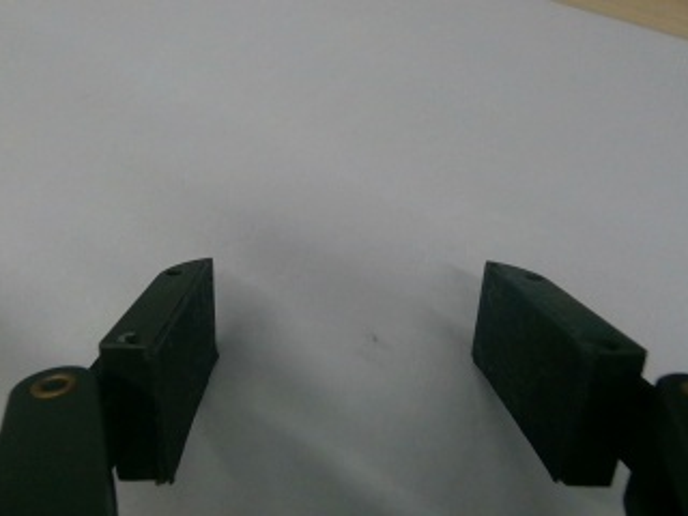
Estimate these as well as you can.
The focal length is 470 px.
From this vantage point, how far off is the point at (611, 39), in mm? 182 mm.
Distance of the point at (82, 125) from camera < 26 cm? Yes.
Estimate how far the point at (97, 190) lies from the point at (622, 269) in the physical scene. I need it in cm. 14.2 cm.
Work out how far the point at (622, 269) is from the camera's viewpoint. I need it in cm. 12.7 cm.
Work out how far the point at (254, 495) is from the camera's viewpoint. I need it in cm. 9.0 cm.
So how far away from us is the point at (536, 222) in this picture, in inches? 5.2 in.
